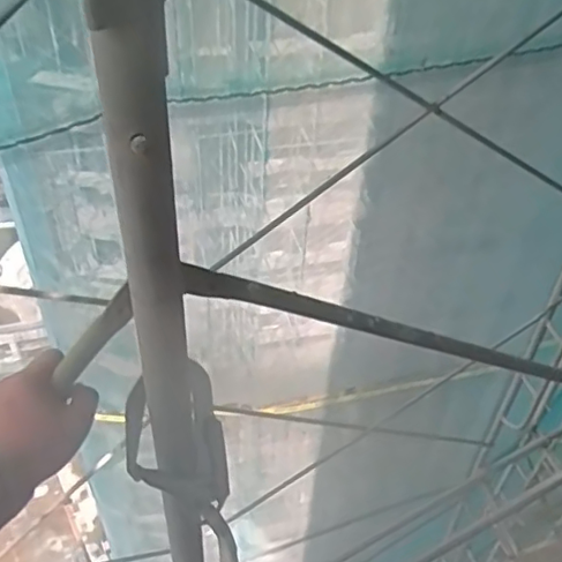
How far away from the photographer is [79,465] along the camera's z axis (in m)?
2.451

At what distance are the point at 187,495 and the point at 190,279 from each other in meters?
0.264

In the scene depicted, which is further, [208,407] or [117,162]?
[208,407]

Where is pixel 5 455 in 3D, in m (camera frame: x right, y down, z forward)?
(-0.235, 0.148, 0.563)

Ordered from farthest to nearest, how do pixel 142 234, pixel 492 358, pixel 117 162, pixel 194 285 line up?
pixel 492 358
pixel 194 285
pixel 142 234
pixel 117 162

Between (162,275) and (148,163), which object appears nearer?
(148,163)

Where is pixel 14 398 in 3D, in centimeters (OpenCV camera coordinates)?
(-24.5, 10.8, 60.7)

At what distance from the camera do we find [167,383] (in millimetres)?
646

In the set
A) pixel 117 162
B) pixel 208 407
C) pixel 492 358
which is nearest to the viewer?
pixel 117 162

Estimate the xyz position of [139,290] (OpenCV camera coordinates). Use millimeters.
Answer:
(-116, 8, 542)

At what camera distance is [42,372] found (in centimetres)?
60.9

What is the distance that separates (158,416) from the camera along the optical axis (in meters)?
0.665

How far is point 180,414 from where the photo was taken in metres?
0.670

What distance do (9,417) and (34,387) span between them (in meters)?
0.034

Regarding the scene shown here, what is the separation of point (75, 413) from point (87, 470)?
2004mm

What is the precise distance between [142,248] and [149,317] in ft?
0.291

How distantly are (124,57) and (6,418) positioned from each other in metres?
0.372

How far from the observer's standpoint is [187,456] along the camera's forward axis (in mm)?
695

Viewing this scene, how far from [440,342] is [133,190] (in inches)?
20.37

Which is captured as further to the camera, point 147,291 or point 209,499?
point 209,499

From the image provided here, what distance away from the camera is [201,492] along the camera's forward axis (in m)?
0.707

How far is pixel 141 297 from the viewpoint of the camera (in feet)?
1.805

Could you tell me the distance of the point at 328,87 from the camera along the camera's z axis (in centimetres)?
198.9
